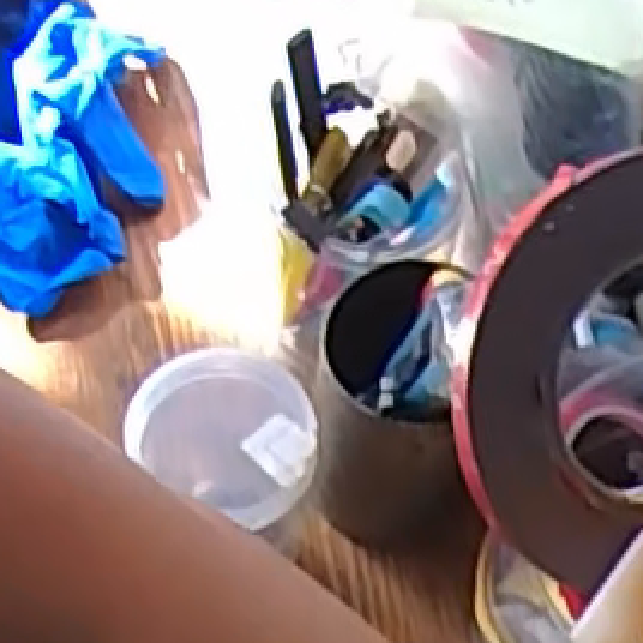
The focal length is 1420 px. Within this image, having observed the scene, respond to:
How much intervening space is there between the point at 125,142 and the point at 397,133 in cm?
15.7

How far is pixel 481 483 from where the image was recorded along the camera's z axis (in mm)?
435

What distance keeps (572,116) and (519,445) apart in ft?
0.44

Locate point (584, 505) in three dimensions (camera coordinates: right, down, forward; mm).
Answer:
(81, 57, 442)

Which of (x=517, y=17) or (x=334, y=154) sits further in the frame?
(x=334, y=154)

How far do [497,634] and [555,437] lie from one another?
105mm

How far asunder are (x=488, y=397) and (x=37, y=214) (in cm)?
27.2

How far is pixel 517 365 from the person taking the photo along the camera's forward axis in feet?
1.40

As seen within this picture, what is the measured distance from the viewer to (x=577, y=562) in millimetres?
442

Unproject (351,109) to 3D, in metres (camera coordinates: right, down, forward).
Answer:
(0.011, -0.078, 0.537)

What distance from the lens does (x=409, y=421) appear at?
483 millimetres

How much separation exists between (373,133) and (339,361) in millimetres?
104

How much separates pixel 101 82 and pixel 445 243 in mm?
206

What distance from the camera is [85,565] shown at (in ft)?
0.82

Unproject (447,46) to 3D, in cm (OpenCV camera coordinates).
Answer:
(4.4, -9.6, 51.4)

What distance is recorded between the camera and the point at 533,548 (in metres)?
0.44

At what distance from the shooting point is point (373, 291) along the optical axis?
52.1 cm

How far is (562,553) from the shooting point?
0.44 meters

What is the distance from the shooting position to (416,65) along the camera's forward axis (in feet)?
1.71
